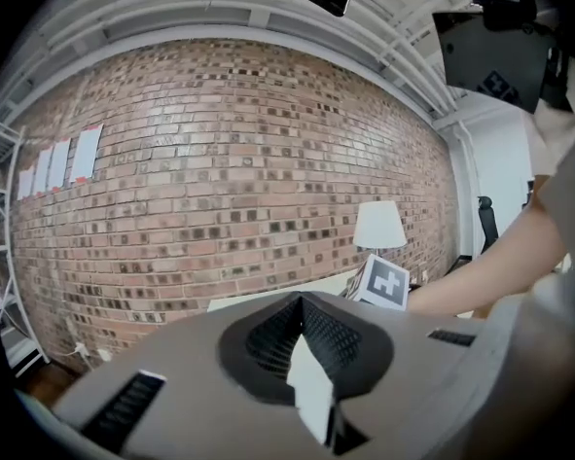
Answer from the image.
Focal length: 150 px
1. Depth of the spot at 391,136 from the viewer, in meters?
Roughly 0.909 meters
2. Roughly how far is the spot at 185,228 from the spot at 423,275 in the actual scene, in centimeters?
Roughly 192.0 centimeters
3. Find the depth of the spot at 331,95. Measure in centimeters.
Roughly 71.0 centimeters
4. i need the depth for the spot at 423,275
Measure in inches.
Roughly 43.9 inches
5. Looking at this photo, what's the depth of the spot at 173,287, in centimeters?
Roughly 50.4 centimeters
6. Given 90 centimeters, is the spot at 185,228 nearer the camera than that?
Yes
